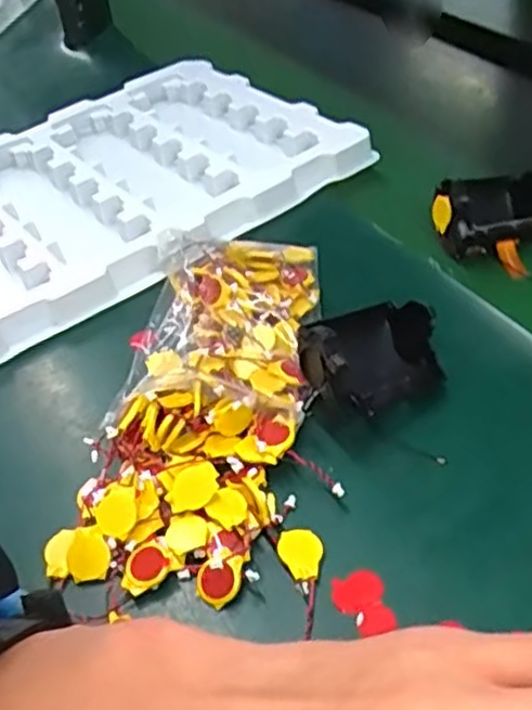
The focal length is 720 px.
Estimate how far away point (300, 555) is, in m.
0.317
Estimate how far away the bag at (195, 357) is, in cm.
41.0
